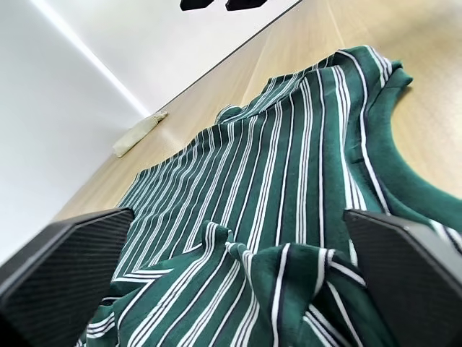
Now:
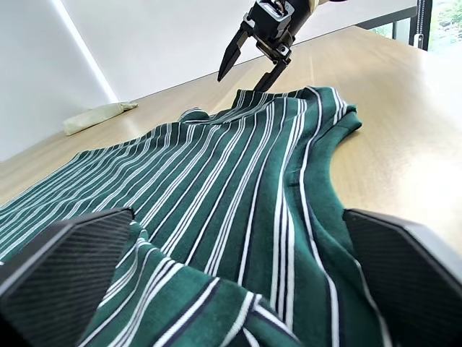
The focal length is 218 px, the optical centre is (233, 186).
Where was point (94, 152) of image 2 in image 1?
[150, 169]
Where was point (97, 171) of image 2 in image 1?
[162, 186]
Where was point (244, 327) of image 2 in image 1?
moved
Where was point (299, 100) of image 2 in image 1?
[333, 69]
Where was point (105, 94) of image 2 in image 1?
[136, 109]
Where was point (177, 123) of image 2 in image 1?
[217, 126]
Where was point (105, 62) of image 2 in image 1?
[129, 80]
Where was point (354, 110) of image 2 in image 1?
[400, 66]
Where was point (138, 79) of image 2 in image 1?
[160, 86]
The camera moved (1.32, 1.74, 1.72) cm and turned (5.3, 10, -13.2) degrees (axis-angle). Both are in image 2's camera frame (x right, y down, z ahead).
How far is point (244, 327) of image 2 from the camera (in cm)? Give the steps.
In image 1: it moved, so can't triangulate
Depth by eye: about 7.2 cm
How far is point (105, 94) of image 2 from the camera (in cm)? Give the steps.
In image 1: (136, 109)
Lens distortion: small
With the camera's turn undone = (136, 109) rotated by (-5.3, -10, 13.2) degrees = (111, 100)
Parallax in x = 111 - 105 = 6 px, too small to triangulate
Depth by eye: about 88.8 cm
